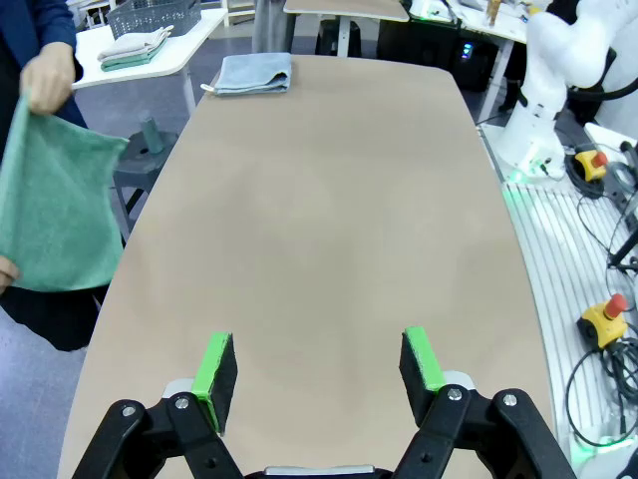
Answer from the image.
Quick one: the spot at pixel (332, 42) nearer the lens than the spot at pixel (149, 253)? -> nope
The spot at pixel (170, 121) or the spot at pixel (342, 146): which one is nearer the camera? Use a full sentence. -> Between the spot at pixel (342, 146) and the spot at pixel (170, 121), the nearer to the camera turns out to be the spot at pixel (342, 146).
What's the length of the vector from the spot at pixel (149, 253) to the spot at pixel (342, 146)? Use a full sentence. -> The distance separating the spot at pixel (149, 253) and the spot at pixel (342, 146) is roughly 0.37 meters.
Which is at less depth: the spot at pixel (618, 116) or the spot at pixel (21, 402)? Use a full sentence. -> Looking at the spot at pixel (618, 116) and the spot at pixel (21, 402), the camera sits closer to the spot at pixel (21, 402).
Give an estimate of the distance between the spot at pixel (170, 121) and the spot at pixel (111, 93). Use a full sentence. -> The distance separating the spot at pixel (170, 121) and the spot at pixel (111, 93) is roughly 0.90 meters.
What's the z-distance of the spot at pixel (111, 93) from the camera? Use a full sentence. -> The range from the camera to the spot at pixel (111, 93) is 2.47 meters.
